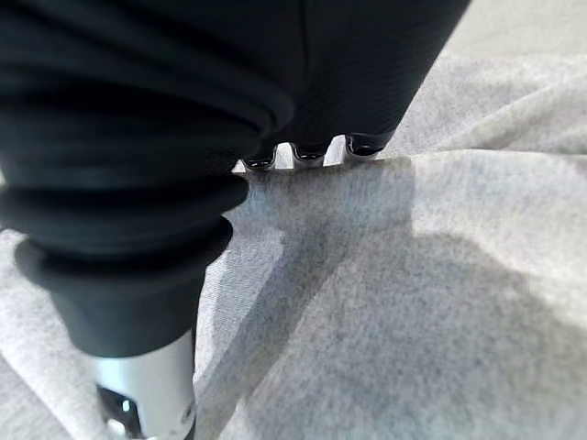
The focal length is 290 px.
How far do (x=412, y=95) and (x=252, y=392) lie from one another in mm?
109

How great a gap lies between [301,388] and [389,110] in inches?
3.73

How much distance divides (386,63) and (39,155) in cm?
6.7

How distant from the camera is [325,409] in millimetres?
96

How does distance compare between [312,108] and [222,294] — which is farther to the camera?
[222,294]

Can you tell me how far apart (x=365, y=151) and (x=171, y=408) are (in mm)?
103

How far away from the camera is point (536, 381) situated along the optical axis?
8.3cm

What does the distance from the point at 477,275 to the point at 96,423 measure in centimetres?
15.4

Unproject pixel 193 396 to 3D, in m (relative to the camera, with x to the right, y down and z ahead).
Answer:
(-0.023, 0.044, 0.079)

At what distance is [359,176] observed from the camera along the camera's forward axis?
0.115 meters

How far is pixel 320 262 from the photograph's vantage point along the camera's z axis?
116mm

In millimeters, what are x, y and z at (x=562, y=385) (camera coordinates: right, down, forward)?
(80, 43, 80)

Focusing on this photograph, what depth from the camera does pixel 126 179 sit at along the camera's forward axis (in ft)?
0.153

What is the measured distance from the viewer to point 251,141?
64 mm

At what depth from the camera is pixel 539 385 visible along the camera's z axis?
82 mm

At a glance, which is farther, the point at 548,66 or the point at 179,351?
the point at 548,66

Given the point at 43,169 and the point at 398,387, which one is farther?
the point at 398,387

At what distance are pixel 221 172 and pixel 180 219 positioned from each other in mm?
15

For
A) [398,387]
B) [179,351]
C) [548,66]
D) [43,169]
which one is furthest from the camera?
[548,66]

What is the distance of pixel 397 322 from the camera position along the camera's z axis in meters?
0.106

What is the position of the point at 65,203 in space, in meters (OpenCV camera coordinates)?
(-0.033, -0.005, 0.045)

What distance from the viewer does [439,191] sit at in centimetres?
11.3

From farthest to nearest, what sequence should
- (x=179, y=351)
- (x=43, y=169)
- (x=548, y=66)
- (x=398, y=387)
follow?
(x=548, y=66), (x=398, y=387), (x=179, y=351), (x=43, y=169)
